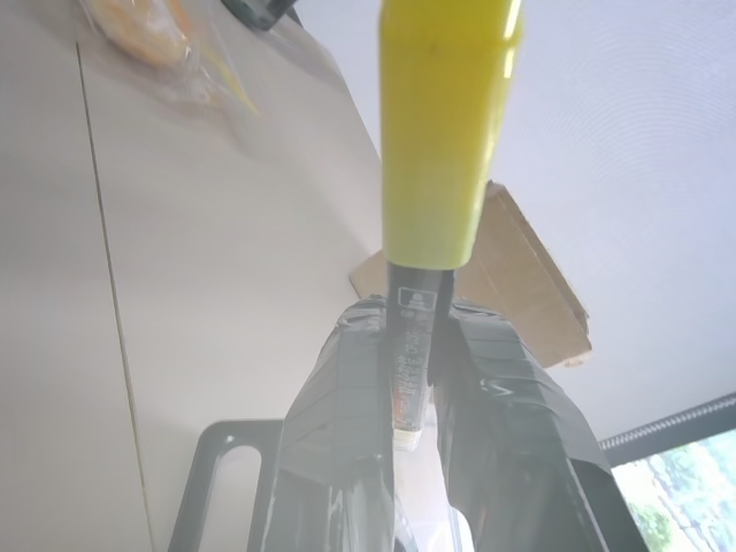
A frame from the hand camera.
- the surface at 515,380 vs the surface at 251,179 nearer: the surface at 515,380
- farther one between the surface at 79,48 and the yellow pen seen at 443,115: the surface at 79,48
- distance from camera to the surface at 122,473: 17 cm
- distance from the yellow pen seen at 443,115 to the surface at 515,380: 4 cm
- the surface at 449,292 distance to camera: 7 cm
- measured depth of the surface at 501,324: 8 cm
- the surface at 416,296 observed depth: 7 cm
